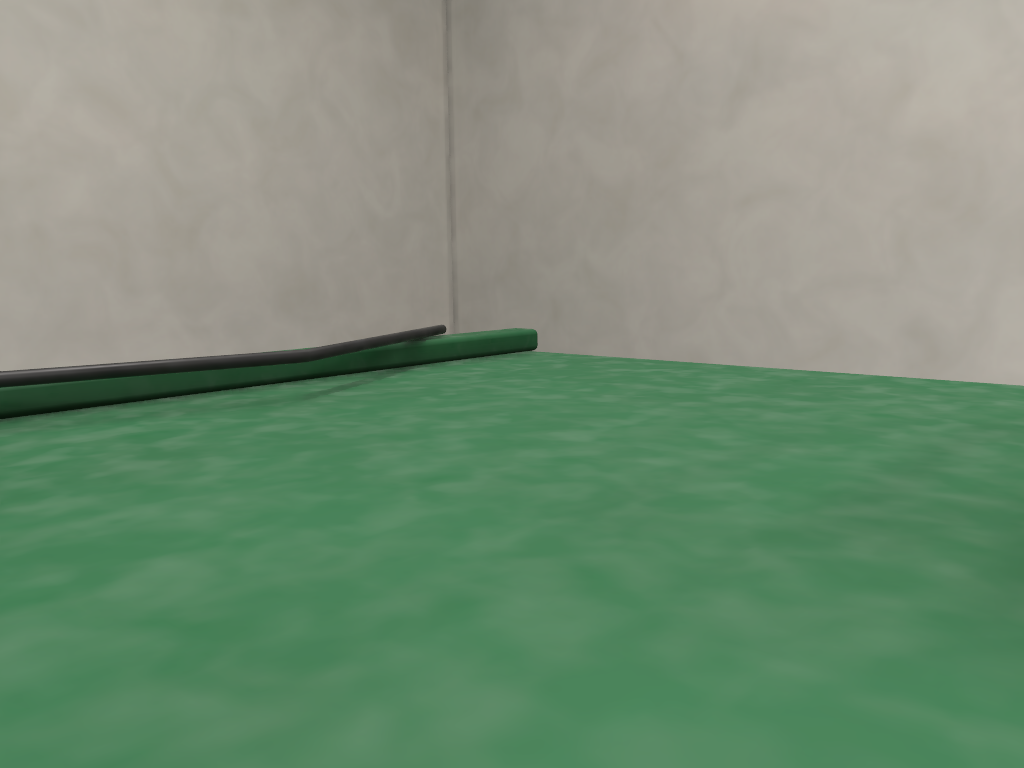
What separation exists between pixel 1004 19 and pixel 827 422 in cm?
405.3

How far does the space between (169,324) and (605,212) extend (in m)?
2.787

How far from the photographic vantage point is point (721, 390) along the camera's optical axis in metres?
0.996

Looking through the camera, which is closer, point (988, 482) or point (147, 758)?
point (147, 758)

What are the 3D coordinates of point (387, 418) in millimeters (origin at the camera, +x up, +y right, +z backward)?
(-35, -127, -839)

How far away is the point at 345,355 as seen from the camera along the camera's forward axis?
1.186m

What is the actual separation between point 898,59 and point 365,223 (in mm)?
3407

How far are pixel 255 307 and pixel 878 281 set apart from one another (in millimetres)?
3627

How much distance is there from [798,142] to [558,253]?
69.73 inches

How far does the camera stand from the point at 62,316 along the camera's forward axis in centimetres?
430.6

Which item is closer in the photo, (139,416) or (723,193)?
(139,416)

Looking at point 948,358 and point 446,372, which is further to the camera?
point 948,358

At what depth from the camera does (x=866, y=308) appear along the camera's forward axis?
440.5 cm

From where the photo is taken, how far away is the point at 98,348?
4.456 m

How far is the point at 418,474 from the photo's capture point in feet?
1.990

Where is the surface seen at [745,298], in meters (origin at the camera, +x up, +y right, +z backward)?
(0.503, 1.374, -4.850)

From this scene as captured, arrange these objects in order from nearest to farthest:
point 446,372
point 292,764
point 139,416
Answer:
point 292,764 → point 139,416 → point 446,372

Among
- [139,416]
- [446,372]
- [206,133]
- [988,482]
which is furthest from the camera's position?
[206,133]

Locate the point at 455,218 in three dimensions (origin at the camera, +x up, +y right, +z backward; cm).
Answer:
(127.1, -43.4, -632.9)

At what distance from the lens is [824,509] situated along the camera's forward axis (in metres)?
0.505

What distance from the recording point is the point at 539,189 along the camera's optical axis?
5.763m

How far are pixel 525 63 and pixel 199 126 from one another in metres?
2.246

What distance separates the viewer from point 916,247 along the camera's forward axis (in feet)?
13.811
